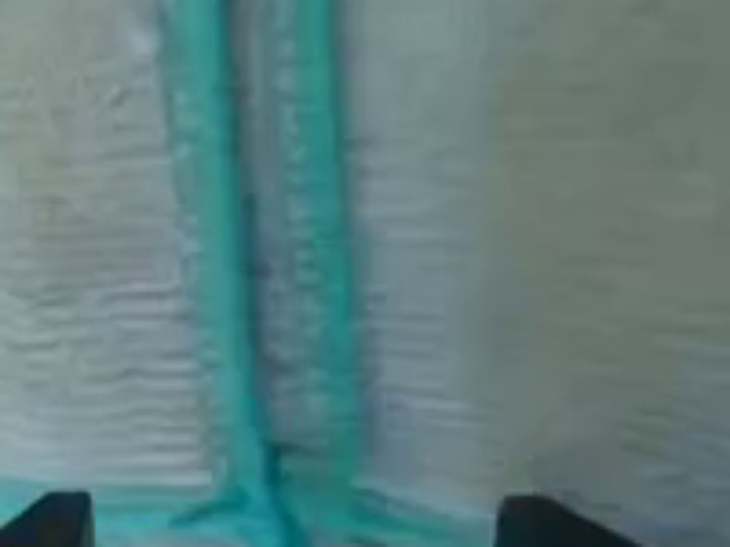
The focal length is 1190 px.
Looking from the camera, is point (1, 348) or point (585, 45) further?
point (1, 348)

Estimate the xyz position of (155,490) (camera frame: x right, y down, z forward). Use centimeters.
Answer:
(-2.7, 2.8, 14.8)

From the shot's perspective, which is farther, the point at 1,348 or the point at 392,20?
the point at 1,348

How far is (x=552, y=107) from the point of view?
0.117 meters

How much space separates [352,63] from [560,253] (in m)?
0.029

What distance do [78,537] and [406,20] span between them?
0.062 metres

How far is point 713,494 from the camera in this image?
0.382 feet

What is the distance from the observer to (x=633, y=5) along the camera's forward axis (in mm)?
112

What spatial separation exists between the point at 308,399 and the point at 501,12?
1.86 inches

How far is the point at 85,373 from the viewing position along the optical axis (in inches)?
5.92

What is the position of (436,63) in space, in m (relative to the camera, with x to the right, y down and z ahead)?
(0.007, -0.021, 0.121)

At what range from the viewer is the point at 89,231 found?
0.146m

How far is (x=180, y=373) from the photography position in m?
0.143

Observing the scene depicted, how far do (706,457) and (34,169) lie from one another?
0.087m

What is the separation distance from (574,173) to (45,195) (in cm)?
6.8

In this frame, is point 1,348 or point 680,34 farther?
point 1,348

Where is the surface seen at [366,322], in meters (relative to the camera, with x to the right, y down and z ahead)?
(0.000, 0.005, 0.130)

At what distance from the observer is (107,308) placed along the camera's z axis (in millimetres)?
147

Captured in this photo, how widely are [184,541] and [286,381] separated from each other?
28 millimetres

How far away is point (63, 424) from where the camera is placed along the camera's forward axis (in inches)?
6.05

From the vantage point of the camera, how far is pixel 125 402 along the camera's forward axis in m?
0.148
